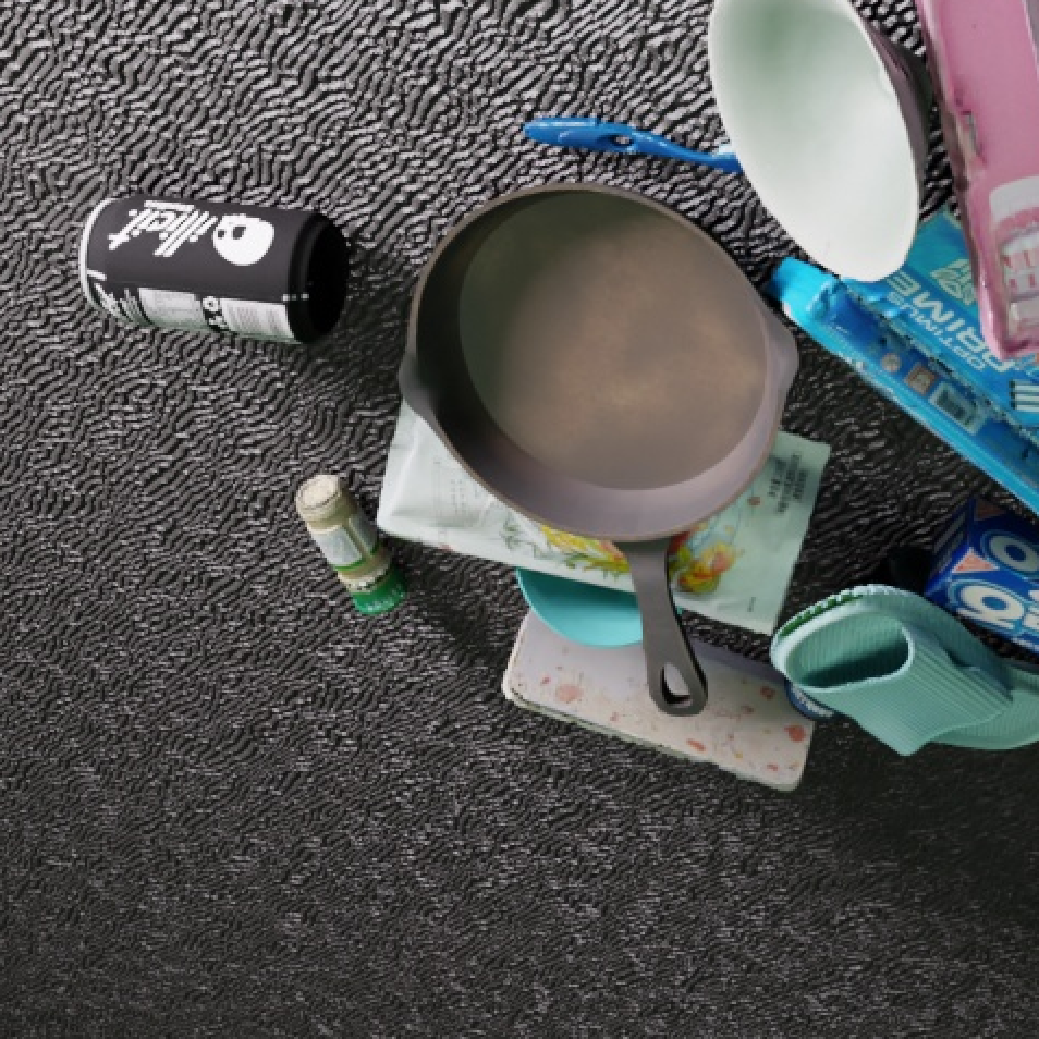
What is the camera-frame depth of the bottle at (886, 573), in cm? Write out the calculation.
Opposite edges: (920, 544), (803, 715)
Real span across the line of sight: about 13.8 cm
Span in the image = sqrt((920 - 803)^2 + (715 - 544)^2) = 207 px
Focal length: about 2000 px
Depth = focal length * real span / span in the image = 2000 * 13.8 / 207 = 133.3 cm
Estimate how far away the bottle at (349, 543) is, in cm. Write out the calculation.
Opposite edges: (309, 477), (390, 611)
Real span across the line of sight: about 11.0 cm
Span in the image = sqrt((390 - 309)^2 + (611 - 477)^2) = 157 px
Depth = focal length * real span / span in the image = 2000 * 11.0 / 157 = 140.1 cm
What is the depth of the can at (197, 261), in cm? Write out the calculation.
Opposite edges: (77, 254), (349, 280)
Real span across the line of sight: about 16.6 cm
Span in the image = sqrt((349 - 77)^2 + (280 - 254)^2) = 273 px
Depth = focal length * real span / span in the image = 2000 * 16.6 / 273 = 121.6 cm
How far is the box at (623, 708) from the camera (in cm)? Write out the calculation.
Opposite edges: (512, 644), (812, 741)
Real span across the line of sight: about 22.3 cm
Span in the image = sqrt((812 - 512)^2 + (741 - 644)^2) = 315 px
Depth = focal length * real span / span in the image = 2000 * 22.3 / 315 = 141.6 cm
